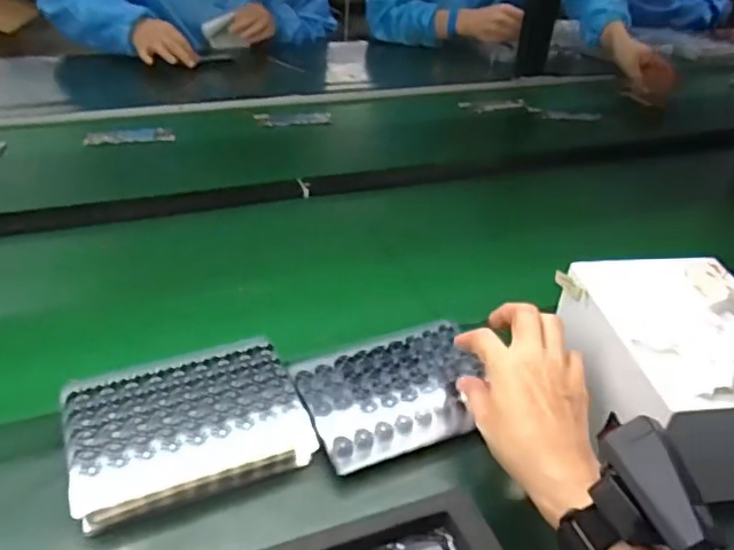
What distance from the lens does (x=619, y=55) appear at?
118.0cm

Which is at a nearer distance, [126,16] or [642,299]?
[642,299]

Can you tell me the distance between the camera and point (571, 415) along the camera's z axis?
40.1 centimetres

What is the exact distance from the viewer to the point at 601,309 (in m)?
0.461

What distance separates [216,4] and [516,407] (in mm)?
1231

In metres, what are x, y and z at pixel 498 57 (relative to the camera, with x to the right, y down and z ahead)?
(0.272, -0.450, 1.325)

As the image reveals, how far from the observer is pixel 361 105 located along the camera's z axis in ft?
3.843

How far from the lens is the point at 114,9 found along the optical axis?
1.229m

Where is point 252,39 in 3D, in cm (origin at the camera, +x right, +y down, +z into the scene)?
(-23.7, -49.0, 133.2)

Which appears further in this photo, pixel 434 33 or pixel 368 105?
pixel 434 33

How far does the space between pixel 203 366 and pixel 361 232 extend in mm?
317

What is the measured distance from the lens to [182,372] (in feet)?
1.539

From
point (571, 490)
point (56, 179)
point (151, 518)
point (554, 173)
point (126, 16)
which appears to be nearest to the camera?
point (571, 490)

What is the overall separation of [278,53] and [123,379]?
3.630 ft

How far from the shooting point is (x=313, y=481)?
18.33 inches

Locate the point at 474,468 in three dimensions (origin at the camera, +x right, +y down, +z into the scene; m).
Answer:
(0.080, 0.144, 0.478)

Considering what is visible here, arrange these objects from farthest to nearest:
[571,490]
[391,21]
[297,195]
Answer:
1. [391,21]
2. [297,195]
3. [571,490]

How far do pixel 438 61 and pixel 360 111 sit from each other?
1.101ft

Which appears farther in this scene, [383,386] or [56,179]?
[56,179]

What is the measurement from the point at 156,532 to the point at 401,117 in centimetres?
94.2

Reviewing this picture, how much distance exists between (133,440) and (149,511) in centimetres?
5.1

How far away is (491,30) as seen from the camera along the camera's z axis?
1.326 metres

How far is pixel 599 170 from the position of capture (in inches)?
41.97
